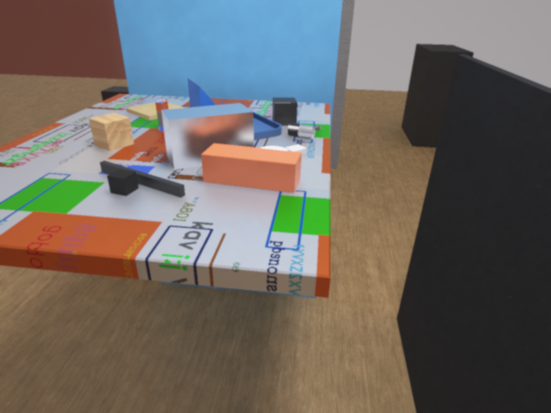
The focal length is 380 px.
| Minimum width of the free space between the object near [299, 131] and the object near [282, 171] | 18.7 centimeters |
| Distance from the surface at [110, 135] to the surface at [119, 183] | 19.5 centimeters |
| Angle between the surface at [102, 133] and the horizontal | 89° |
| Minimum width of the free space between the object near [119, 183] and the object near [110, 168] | 1.0 centimeters |
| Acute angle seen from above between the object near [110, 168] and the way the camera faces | 60° |
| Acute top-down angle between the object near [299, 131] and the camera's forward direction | 68° |
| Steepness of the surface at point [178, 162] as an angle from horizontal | 90° |
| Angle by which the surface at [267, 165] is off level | 89° |
